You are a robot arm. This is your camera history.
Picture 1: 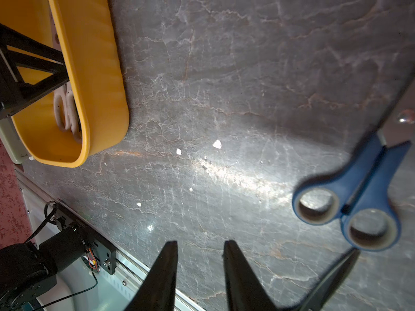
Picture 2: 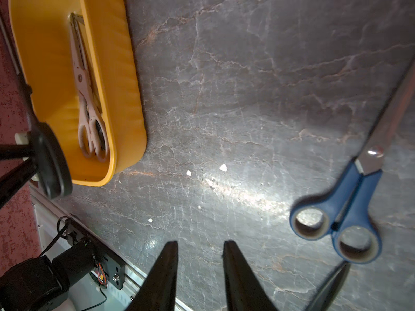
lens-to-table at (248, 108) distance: 0.173 m
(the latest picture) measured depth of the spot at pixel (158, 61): 0.206 m
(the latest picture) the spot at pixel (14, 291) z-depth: 0.255 m
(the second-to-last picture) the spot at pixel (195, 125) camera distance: 0.177 m
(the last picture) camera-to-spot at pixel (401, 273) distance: 0.153 m
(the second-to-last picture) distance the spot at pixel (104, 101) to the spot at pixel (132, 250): 0.248 m
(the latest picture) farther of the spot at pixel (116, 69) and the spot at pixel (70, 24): the spot at pixel (70, 24)
